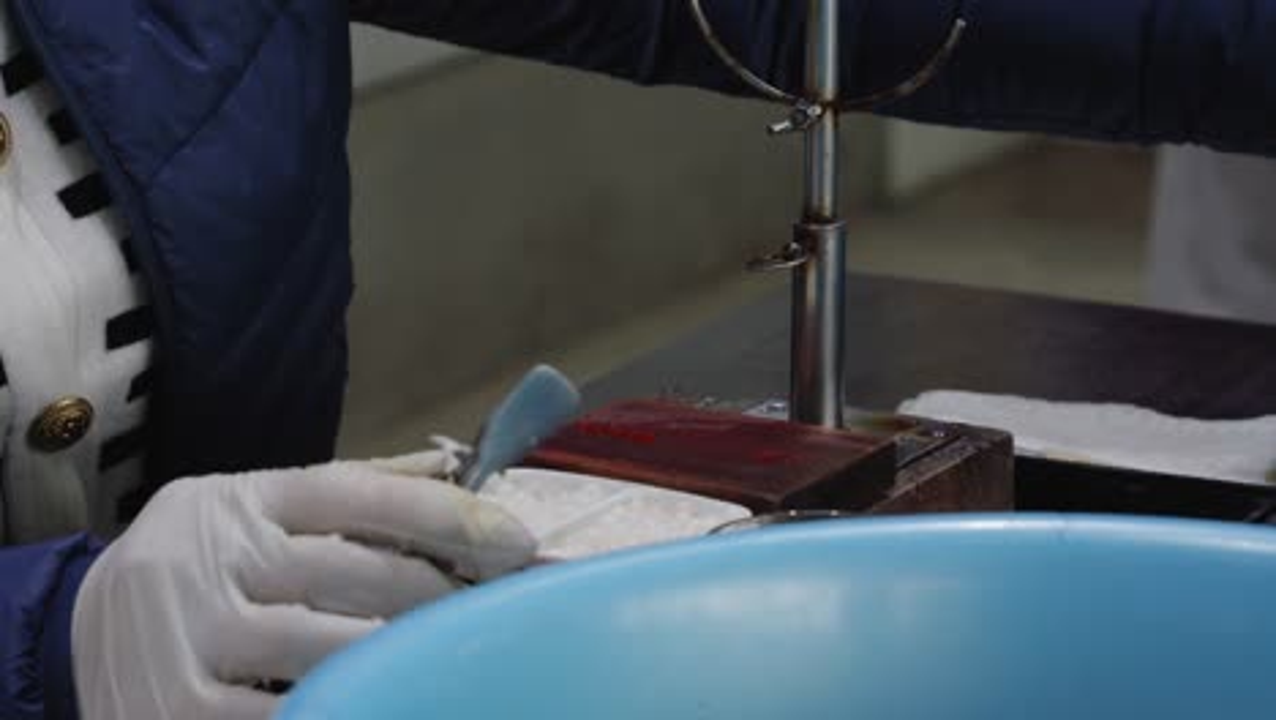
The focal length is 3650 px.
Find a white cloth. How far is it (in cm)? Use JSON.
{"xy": [601, 511], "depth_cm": 126.0}
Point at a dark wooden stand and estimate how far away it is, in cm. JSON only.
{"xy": [794, 462], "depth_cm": 132.9}
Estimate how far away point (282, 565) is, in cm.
121.3
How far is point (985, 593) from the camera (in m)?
0.974
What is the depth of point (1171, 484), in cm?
150.6
